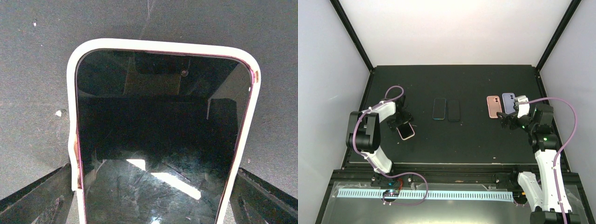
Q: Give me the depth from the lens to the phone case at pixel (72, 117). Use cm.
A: 7.7
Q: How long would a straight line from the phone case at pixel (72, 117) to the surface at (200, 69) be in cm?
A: 5.6
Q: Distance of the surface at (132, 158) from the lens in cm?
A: 8.3
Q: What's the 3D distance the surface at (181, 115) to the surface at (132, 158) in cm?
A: 2.9
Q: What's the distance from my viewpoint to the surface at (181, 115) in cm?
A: 7.8
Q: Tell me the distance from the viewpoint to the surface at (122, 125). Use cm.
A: 7.9
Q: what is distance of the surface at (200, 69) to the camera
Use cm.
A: 7.2
